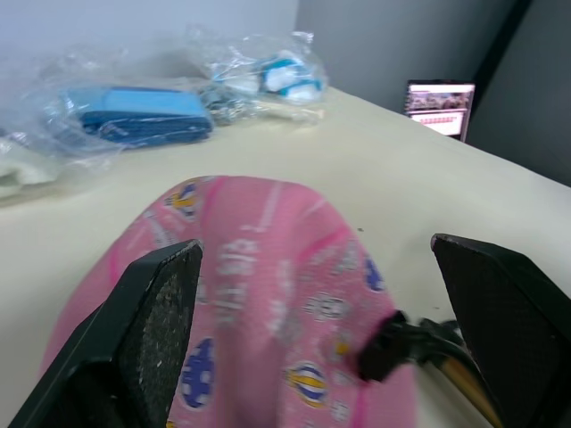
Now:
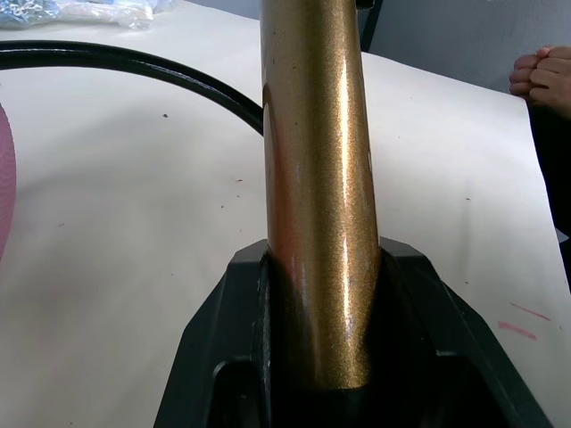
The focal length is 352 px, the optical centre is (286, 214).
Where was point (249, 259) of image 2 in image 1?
on the gripper
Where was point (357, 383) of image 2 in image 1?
out of view
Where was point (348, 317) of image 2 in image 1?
out of view
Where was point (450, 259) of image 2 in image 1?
out of view
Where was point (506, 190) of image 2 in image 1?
out of view
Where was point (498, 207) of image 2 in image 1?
out of view
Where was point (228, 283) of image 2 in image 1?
on the gripper
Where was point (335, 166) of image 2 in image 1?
out of view
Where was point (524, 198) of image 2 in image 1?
out of view
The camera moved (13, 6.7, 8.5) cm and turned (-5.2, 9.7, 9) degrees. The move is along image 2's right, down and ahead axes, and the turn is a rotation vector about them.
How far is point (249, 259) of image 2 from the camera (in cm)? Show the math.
In image 1: it moves with the camera, so can't triangulate
Estimated depth ≈ 7.6 cm
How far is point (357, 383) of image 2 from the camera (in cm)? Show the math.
In image 1: out of view, so can't triangulate
Estimated depth ≈ 6.5 cm
